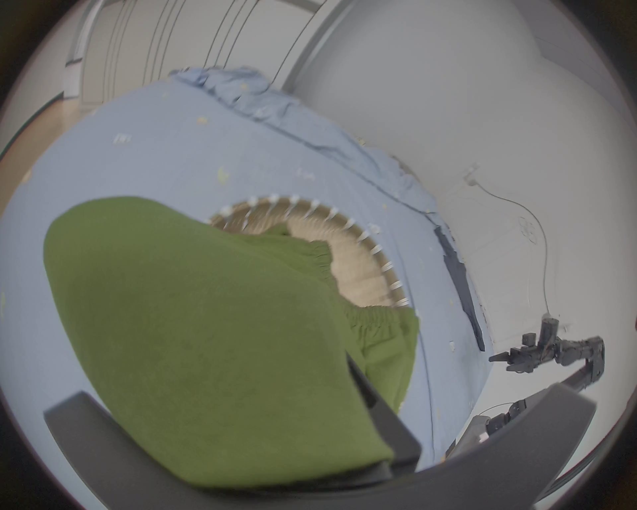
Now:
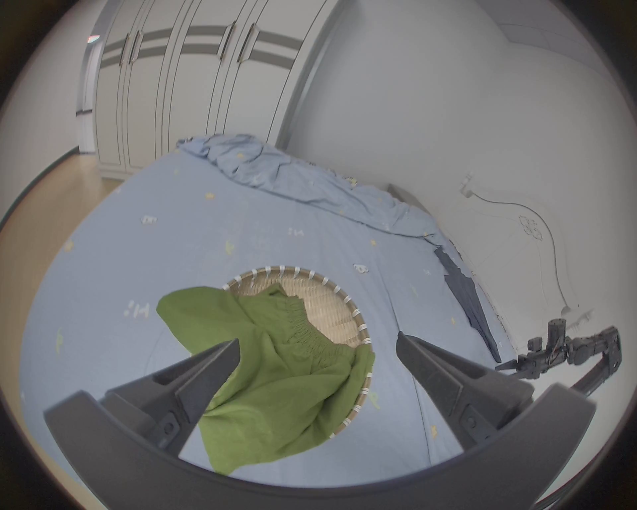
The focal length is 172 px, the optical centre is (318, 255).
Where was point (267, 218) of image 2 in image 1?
[272, 153]
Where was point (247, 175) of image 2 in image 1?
[249, 106]
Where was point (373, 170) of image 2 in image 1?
[378, 139]
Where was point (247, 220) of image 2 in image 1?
[248, 151]
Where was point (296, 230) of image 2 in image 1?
[305, 173]
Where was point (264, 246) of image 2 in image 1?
[267, 181]
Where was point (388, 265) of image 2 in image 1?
[398, 232]
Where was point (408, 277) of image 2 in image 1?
[416, 249]
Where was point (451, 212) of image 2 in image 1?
[451, 197]
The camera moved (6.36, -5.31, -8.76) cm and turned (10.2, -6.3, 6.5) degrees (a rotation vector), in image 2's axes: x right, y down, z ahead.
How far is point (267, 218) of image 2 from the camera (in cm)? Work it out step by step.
Same point in image 1: (272, 153)
Lens distortion: too large to triangulate
Depth: about 50.8 cm
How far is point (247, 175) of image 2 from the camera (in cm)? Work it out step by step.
Same point in image 1: (249, 106)
Lens distortion: too large to triangulate
Depth: about 58.4 cm
